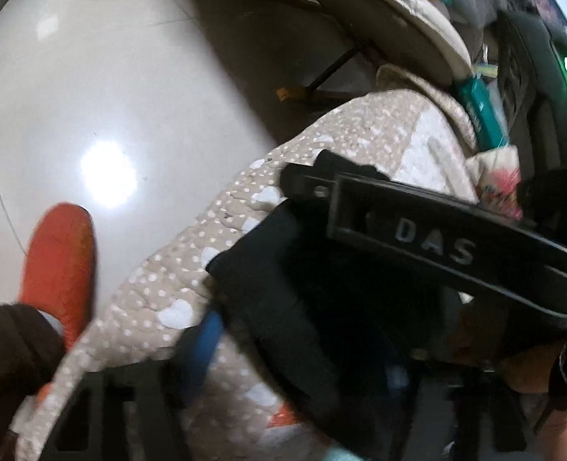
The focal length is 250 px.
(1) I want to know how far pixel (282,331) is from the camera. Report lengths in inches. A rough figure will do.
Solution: 4 in
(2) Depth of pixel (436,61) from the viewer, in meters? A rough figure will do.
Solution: 0.30 m
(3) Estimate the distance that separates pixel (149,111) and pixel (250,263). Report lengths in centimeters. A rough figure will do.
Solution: 47 cm
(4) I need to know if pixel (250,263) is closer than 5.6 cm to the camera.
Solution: no
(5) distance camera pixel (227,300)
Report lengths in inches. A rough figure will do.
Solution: 5 in
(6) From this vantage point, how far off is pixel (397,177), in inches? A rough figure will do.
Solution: 8 in
